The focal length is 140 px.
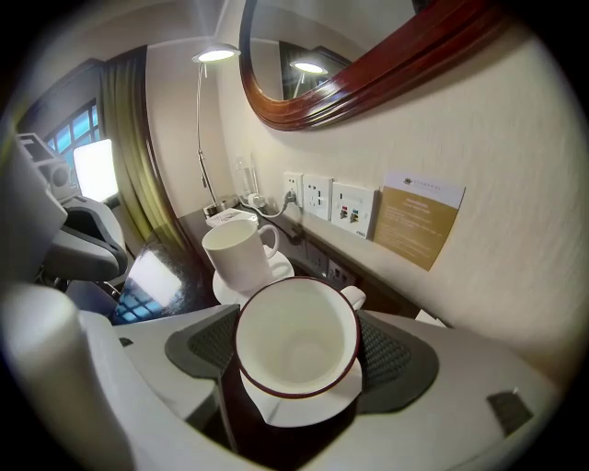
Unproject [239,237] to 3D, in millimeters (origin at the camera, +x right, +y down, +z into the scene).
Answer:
(-91, -1, 214)

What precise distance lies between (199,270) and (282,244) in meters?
0.205

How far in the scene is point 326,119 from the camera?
0.179m

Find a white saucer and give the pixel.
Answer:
(303, 410)

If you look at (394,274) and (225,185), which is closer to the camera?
(394,274)

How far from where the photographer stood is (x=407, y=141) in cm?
11.9

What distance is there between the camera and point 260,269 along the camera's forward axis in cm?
20.1

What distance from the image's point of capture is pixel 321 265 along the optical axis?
266 mm

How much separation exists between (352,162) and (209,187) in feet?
2.128

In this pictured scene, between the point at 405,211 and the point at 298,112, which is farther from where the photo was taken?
the point at 298,112

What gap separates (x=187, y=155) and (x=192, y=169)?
13.0 cm

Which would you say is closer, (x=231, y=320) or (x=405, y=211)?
(x=231, y=320)

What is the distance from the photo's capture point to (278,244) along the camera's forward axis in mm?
242

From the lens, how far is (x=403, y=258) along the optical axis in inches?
7.02

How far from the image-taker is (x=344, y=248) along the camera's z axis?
28.6 centimetres

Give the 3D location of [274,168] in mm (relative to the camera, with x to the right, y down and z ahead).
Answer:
(-71, -231, 430)

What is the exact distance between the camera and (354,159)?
0.193 metres

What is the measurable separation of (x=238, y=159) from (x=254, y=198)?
0.816 ft
